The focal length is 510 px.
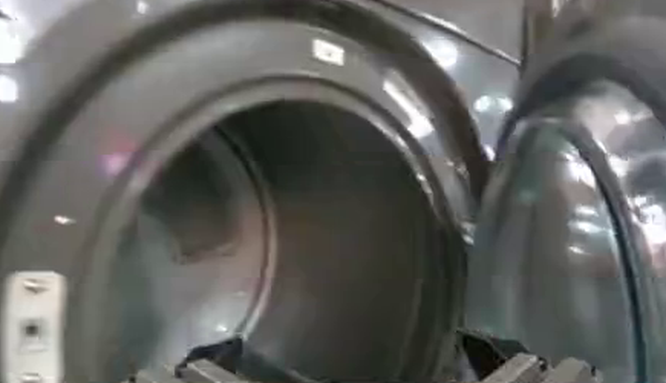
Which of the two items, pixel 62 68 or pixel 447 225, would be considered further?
pixel 447 225

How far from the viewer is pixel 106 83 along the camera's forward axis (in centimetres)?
37.0

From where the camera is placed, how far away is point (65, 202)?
14.02 inches

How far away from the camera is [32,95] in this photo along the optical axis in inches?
13.50

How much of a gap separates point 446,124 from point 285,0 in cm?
23.9

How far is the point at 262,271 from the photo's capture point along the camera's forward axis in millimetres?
1159

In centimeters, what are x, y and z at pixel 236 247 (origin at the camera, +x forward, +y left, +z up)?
(115.2, 22.0, -12.9)

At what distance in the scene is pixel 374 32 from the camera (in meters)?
0.524

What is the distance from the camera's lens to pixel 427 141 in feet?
1.922

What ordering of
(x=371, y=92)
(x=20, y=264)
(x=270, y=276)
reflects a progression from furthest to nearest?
(x=270, y=276) > (x=371, y=92) > (x=20, y=264)

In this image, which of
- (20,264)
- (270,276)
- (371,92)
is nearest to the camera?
(20,264)

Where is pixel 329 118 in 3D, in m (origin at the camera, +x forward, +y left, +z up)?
(0.538, 0.003, 0.075)

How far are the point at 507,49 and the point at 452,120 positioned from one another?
147mm

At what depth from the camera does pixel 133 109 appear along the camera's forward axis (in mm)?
384

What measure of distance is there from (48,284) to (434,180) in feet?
1.364

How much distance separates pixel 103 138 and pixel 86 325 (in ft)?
0.449

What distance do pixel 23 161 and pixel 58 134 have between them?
0.096 ft

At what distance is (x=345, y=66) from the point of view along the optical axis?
1.685 ft

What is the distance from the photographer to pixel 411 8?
0.547 m

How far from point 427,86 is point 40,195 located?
15.64 inches

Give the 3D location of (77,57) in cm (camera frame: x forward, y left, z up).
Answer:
(35.7, 17.7, 9.2)

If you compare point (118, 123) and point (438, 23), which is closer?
point (118, 123)

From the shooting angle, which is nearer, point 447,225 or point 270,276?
point 447,225
